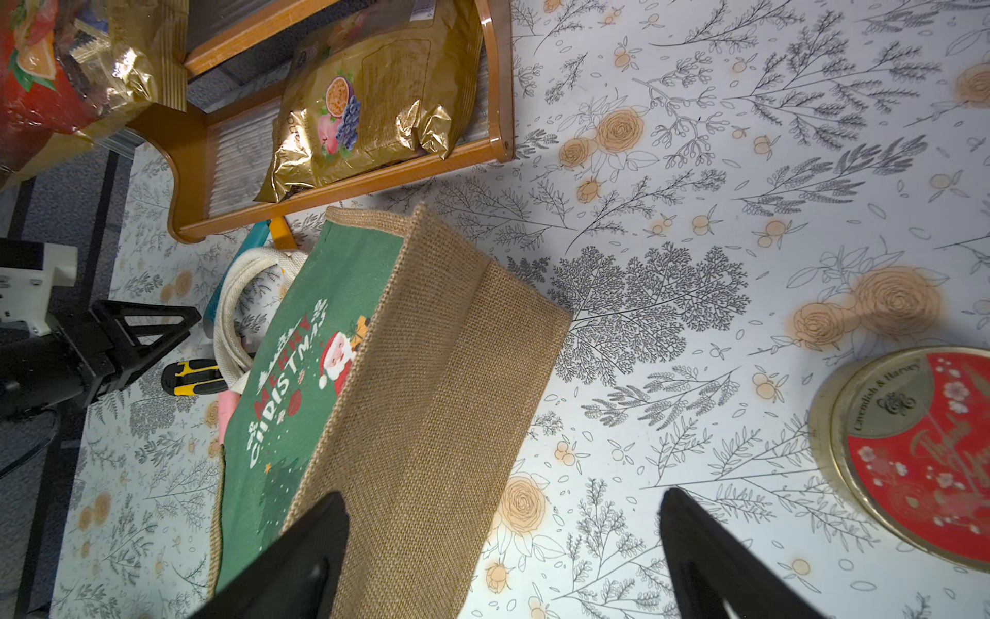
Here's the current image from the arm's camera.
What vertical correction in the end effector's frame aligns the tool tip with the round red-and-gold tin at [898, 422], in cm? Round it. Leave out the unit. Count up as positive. -4
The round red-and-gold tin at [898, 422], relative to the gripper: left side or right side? right
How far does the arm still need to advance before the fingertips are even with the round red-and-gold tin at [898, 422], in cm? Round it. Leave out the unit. 8
